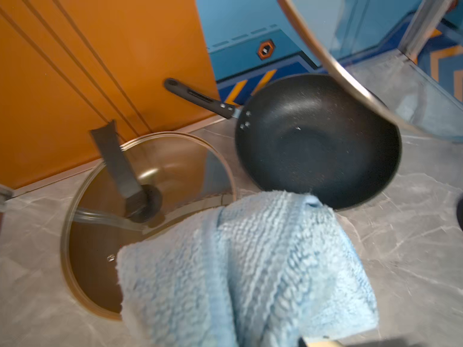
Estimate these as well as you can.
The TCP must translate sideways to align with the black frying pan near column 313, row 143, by 6.5 in right.
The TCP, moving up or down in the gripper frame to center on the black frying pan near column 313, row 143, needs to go 2.5 in down.
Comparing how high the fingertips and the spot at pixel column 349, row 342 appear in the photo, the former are higher.
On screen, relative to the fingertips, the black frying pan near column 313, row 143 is higher.
